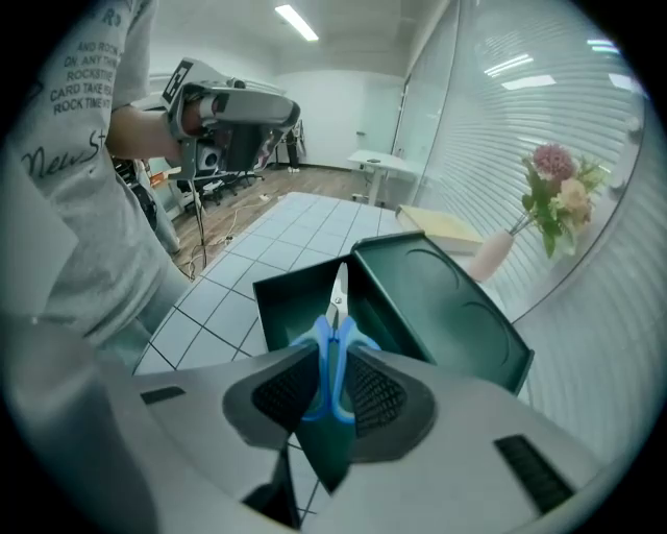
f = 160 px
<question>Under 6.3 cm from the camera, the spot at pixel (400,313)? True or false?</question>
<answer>False.</answer>
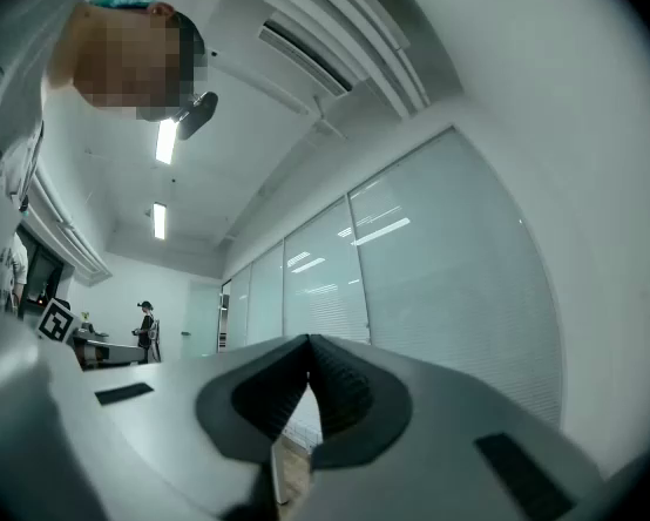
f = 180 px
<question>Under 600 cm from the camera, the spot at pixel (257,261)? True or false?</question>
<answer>True.</answer>
